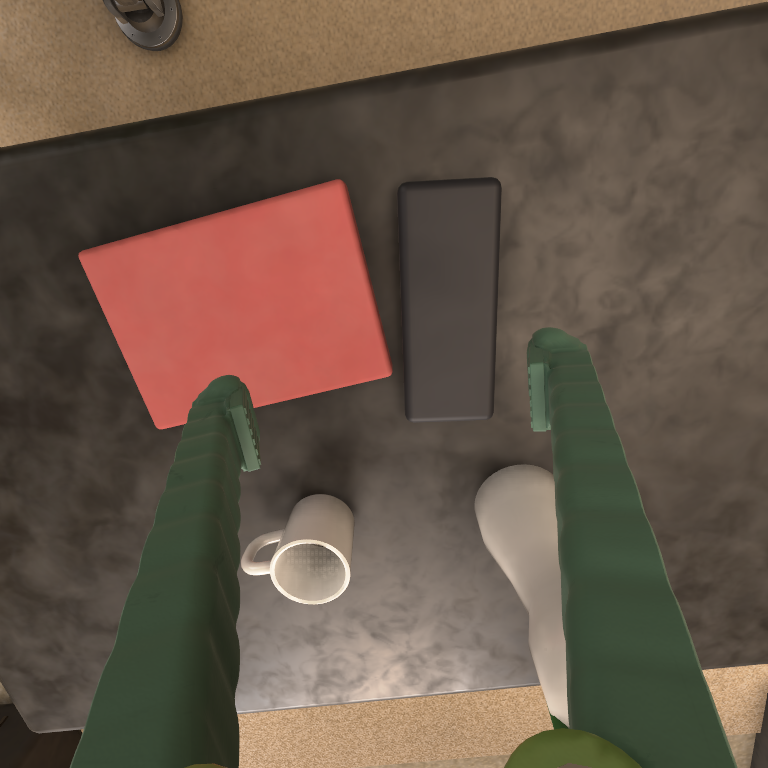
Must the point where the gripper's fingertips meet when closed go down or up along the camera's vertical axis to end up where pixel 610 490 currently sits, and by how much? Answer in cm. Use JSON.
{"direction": "down", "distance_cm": 2.2}

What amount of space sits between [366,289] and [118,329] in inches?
8.22

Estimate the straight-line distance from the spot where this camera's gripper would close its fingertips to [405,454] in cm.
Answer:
20.8

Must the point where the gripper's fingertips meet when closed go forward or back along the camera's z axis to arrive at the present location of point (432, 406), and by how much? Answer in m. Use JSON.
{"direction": "forward", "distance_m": 0.156}

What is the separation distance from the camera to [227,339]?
0.369m

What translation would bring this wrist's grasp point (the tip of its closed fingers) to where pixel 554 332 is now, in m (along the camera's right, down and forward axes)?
(0.077, -0.026, -0.025)

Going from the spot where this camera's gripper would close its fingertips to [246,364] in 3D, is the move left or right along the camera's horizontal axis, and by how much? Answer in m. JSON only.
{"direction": "left", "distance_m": 0.119}

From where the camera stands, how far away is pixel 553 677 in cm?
26.2

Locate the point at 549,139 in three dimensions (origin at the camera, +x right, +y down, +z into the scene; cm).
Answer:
(12.6, -18.7, 33.9)

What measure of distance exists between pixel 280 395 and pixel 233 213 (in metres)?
0.149

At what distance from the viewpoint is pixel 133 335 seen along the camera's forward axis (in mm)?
370

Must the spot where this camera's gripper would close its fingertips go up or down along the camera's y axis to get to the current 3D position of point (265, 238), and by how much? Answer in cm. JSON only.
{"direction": "up", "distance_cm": 11.4}

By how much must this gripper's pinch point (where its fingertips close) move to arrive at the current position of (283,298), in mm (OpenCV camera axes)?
(-83, -71, 124)

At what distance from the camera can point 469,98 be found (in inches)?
13.03

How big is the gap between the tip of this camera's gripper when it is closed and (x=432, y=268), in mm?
155

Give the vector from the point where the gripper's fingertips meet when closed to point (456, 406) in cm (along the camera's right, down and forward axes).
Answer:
(6.1, 1.8, 15.6)

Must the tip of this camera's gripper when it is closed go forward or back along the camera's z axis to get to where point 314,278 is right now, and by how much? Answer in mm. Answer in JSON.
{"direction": "forward", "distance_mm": 118}

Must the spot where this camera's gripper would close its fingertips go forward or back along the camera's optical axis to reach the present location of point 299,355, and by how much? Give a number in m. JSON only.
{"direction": "forward", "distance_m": 0.139}

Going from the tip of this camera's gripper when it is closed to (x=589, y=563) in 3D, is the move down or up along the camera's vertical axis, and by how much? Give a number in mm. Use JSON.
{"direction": "down", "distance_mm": 32}

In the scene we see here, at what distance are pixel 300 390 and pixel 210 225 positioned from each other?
0.147 meters
